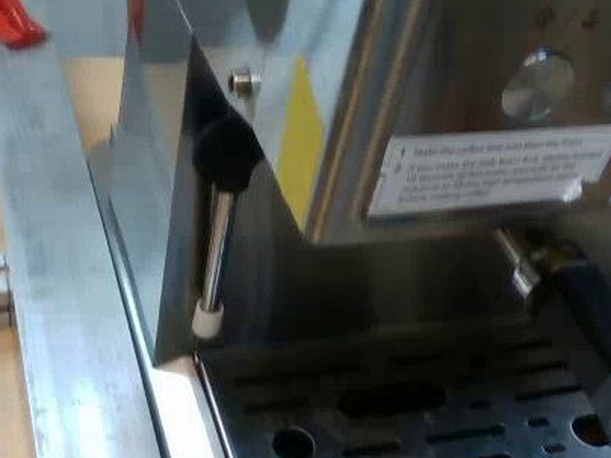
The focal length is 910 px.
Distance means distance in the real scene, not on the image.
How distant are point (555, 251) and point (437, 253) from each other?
5.16 inches

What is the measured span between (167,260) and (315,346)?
9.4cm

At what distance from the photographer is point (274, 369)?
0.424 meters

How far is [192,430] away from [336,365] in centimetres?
7.9

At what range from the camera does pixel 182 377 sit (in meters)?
0.416

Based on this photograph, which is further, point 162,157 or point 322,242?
point 162,157

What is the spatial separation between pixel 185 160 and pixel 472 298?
17.9 cm

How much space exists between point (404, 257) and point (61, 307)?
0.544ft

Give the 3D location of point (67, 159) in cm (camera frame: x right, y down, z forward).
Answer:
(-13.7, -4.0, 52.8)

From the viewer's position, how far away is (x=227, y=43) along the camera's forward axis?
29.7 centimetres

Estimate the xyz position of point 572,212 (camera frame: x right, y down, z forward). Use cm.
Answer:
(7.6, -0.5, 26.5)

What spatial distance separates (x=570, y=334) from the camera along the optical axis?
0.285 m

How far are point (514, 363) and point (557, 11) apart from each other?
0.909 feet

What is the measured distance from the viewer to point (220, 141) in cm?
34.0

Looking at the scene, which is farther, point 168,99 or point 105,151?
point 105,151

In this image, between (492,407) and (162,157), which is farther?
(492,407)

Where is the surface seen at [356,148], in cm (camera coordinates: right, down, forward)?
(1.2, -1.9, 22.4)

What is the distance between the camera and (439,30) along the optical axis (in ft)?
0.679

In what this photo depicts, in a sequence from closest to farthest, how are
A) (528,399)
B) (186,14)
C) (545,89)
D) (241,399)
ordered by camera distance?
(545,89)
(186,14)
(241,399)
(528,399)

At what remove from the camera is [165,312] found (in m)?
0.402

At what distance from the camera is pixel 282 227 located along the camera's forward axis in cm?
38.3

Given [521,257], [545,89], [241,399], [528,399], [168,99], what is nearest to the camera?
[545,89]

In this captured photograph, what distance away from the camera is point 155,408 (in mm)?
403
